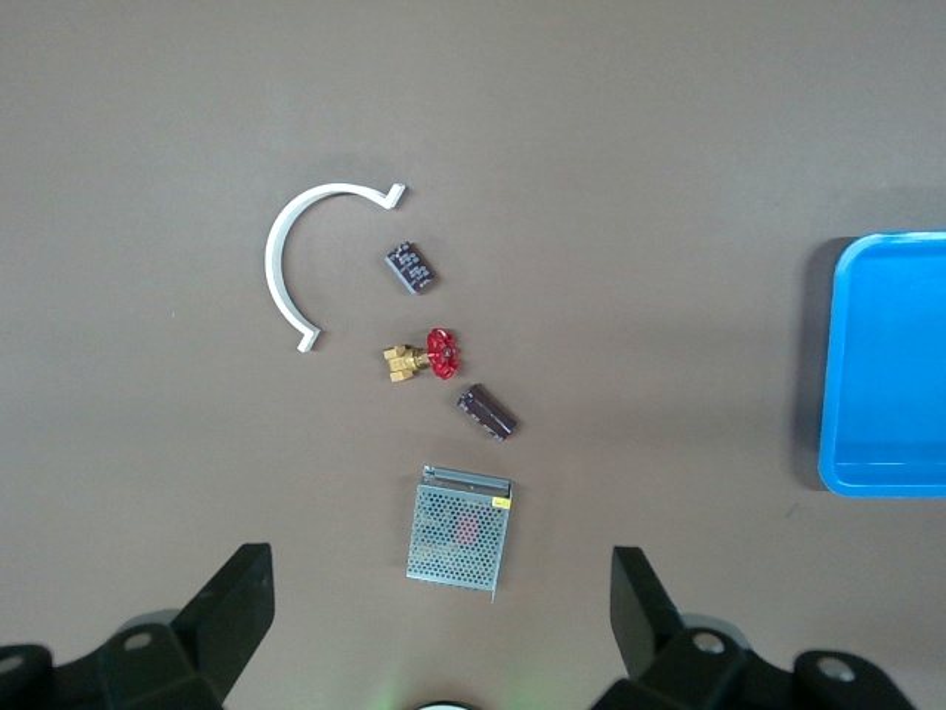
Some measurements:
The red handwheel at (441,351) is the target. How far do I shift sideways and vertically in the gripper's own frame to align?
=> Left: 2.6 cm and up: 3.7 cm
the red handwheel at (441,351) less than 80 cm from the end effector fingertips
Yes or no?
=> Yes
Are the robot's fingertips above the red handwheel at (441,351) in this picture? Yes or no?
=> No
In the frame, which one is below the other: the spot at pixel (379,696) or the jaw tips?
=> The spot at pixel (379,696)
